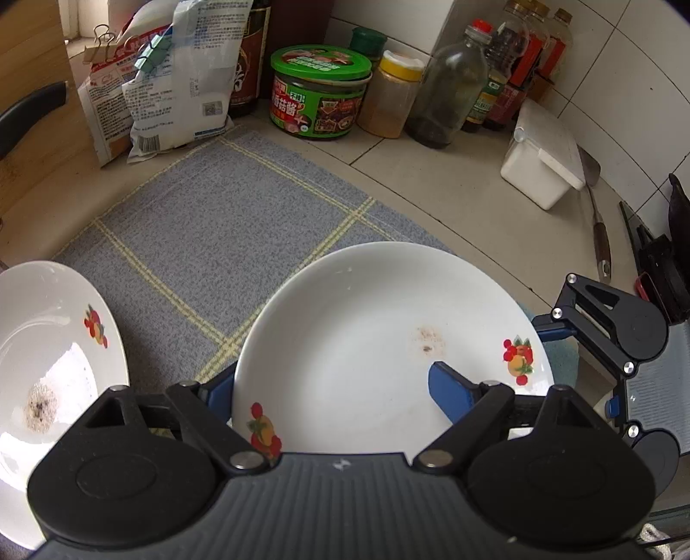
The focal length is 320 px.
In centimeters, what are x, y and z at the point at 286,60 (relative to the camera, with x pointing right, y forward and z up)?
(-5.4, 25.0, 22.0)

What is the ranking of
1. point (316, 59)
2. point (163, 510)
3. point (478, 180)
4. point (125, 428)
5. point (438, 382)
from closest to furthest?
point (163, 510) < point (125, 428) < point (438, 382) < point (316, 59) < point (478, 180)

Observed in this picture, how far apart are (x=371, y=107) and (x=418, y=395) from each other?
0.992ft

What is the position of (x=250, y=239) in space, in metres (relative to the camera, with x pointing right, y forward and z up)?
(-0.066, 0.224, 0.036)

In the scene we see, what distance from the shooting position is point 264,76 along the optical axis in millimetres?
297

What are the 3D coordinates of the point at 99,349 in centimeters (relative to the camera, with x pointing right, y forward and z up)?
(-14.1, 14.6, -3.6)

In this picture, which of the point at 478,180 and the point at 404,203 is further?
the point at 478,180

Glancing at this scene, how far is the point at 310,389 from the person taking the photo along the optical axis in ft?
0.48

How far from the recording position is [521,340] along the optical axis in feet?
0.54

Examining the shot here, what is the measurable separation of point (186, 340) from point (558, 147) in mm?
464

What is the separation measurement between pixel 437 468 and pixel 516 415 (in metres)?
0.05

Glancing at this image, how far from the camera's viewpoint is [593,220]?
40.8cm

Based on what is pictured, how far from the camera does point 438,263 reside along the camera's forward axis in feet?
0.56

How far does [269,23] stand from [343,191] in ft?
0.67

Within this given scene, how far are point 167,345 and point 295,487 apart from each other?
15.4 cm

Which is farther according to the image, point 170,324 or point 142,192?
point 142,192

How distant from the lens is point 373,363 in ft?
0.53

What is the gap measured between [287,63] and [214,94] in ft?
0.25

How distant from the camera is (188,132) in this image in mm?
244

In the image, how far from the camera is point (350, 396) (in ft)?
0.49

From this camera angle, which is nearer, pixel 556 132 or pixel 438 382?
pixel 438 382

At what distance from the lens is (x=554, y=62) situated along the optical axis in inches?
15.21

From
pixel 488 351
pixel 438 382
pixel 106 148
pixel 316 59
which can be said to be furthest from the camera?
pixel 316 59
